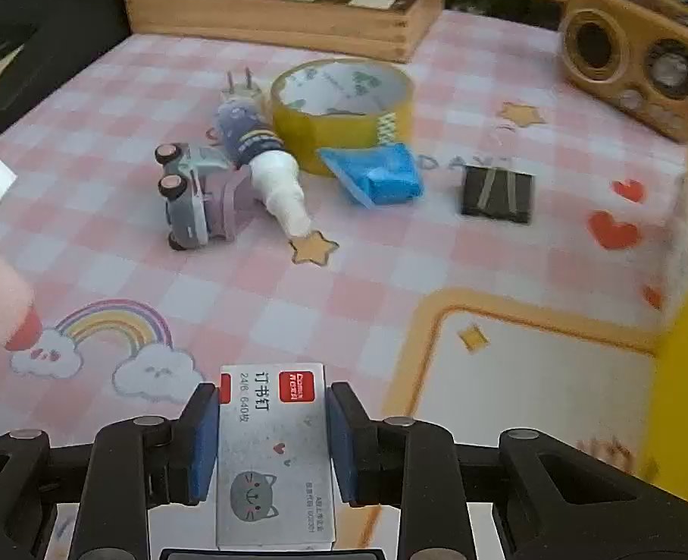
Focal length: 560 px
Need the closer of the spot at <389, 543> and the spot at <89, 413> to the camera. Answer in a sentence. The spot at <389, 543> is nearer the lens.
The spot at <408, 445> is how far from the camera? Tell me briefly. Estimated at 3.6 in.
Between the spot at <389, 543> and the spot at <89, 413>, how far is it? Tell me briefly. approx 5.5 in
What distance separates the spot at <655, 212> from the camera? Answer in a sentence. It's roughly 12.5 in from the lens.
